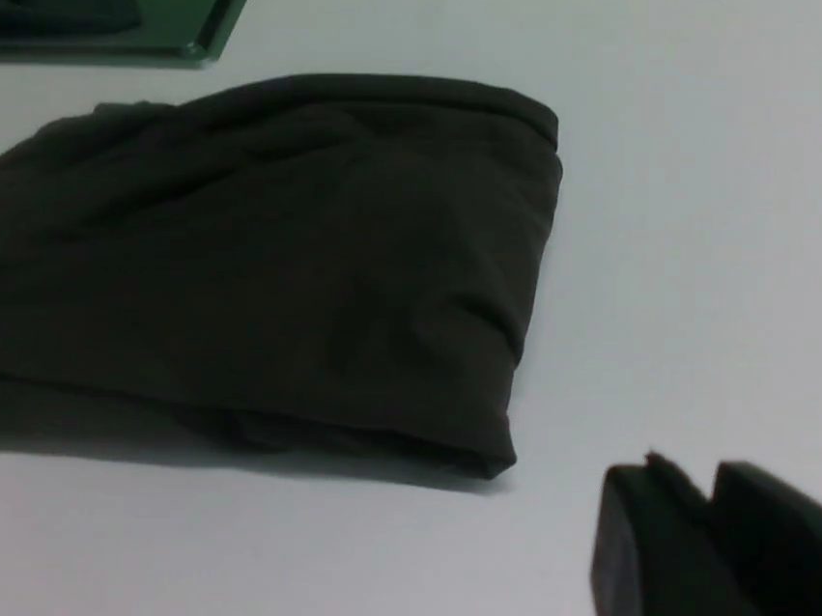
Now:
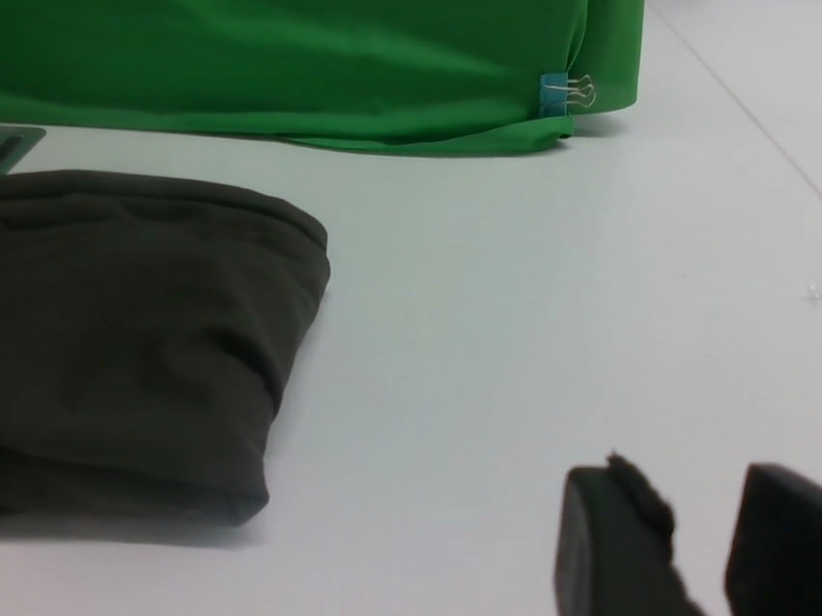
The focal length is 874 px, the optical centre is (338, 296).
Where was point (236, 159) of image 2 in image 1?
[453, 4]
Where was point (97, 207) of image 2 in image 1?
[330, 122]
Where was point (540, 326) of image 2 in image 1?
[786, 234]
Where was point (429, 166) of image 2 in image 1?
[668, 0]
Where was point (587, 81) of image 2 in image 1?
out of view
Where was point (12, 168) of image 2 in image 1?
[232, 34]
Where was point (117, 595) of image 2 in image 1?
[391, 536]
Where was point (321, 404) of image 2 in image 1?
[556, 337]
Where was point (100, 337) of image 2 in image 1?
[356, 298]
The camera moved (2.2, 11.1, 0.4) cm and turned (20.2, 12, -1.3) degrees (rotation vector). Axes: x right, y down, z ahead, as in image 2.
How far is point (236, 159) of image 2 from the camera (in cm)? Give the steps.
Match in image 1: (453, 4)
Lens distortion: small
Corrected for the turn = (453, 4) rotated by (-20.2, -12, 1.3) degrees = (269, 325)
Disparity in y = 325 − 159 = 166 px
Pixels from centre = 325 − 296 = 29 px
Depth = (focal length × move down − pixels from centre × move ahead) ÷ disparity = (874 × 11.1 − 29 × 0.4) ÷ 166 = (9701.4 − 11.6) ÷ 166 = 9689.8 ÷ 166 = 58.4 cm
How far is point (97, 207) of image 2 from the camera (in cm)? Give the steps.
Match in image 1: (330, 122)
Lens distortion: small
Corrected for the turn = (330, 122) rotated by (-20.2, -12, 1.3) degrees = (143, 432)
Disparity in y = 432 − 207 = 225 px
Pixels from centre = 432 − 296 = 136 px
Depth = (focal length × move down − pixels from centre × move ahead) ÷ disparity = (874 × 11.1 − 136 × 0.4) ÷ 225 = (9701.4 − 54.4) ÷ 225 = 9647 ÷ 225 = 42.9 cm
